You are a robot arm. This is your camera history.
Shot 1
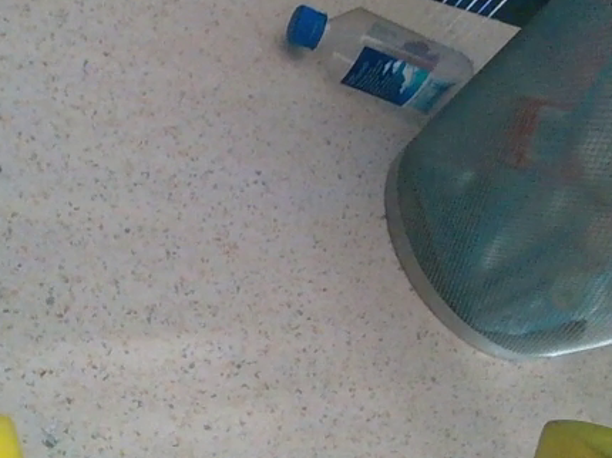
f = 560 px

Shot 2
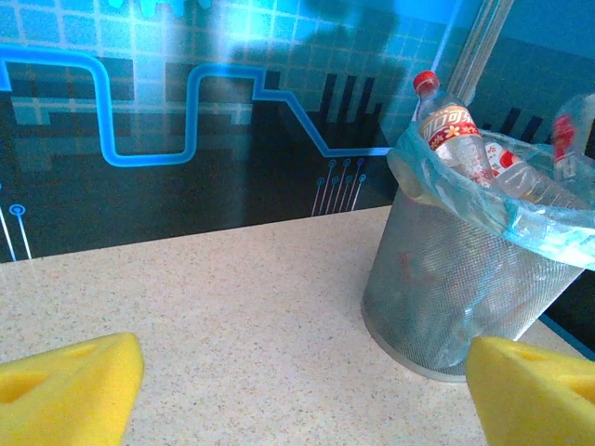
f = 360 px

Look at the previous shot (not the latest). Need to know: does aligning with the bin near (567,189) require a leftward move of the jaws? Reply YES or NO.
NO

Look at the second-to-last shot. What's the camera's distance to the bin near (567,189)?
30.5 centimeters, roughly.

